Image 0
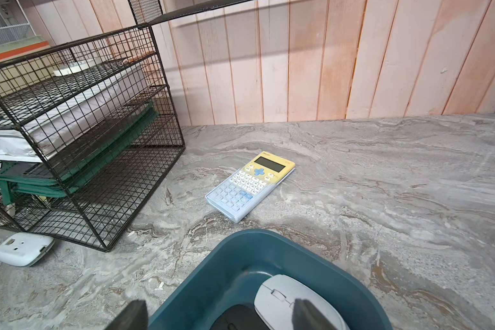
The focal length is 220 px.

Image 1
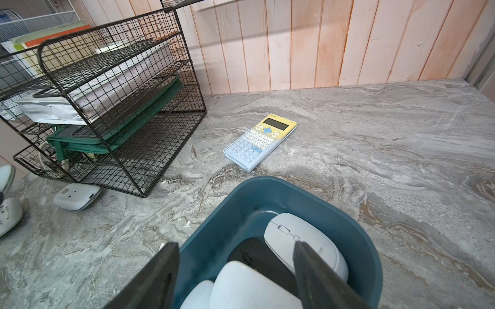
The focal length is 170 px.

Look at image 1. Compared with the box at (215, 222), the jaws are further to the right in the image.
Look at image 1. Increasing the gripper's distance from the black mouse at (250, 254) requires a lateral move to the left.
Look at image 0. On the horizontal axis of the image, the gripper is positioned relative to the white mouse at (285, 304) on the left.
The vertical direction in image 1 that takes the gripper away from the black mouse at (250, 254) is up.
